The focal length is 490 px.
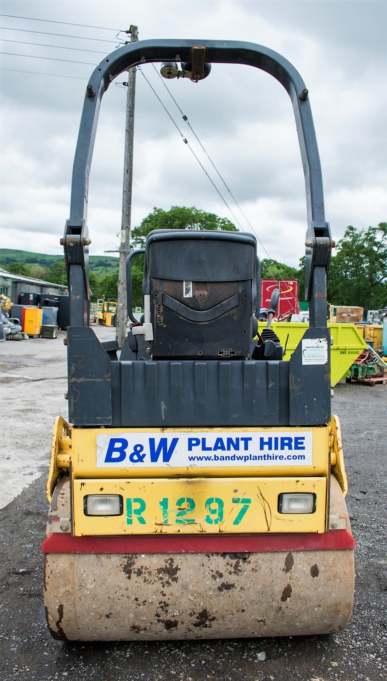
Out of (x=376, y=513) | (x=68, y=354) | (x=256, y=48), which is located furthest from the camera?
(x=376, y=513)

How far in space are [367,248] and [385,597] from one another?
52672 millimetres

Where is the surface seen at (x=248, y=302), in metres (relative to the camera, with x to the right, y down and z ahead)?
(0.27, -0.19, 2.46)

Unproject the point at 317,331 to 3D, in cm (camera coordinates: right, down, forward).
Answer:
(58, -4, 229)

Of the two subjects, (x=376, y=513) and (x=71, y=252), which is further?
(x=376, y=513)

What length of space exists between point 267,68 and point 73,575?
292 centimetres

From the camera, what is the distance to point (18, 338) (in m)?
22.4

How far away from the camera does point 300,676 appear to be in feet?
7.63

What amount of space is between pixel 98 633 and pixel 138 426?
1019mm

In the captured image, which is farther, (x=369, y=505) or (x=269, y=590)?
(x=369, y=505)

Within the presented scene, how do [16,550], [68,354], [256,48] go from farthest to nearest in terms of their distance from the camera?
[16,550], [256,48], [68,354]

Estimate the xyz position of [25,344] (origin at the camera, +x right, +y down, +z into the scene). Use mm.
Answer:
(-7057, 171, 20594)

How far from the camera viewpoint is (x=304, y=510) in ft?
7.57

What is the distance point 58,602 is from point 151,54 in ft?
9.60

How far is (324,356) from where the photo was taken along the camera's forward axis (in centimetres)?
227

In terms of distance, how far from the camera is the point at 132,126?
46.5 feet

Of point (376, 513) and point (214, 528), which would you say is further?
point (376, 513)

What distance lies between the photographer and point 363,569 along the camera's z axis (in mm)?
3400

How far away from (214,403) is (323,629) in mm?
1249

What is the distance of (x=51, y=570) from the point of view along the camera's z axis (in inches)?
90.6

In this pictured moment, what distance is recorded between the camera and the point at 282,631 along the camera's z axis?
7.82ft

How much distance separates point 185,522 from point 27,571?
1703 millimetres

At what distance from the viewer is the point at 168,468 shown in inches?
89.7
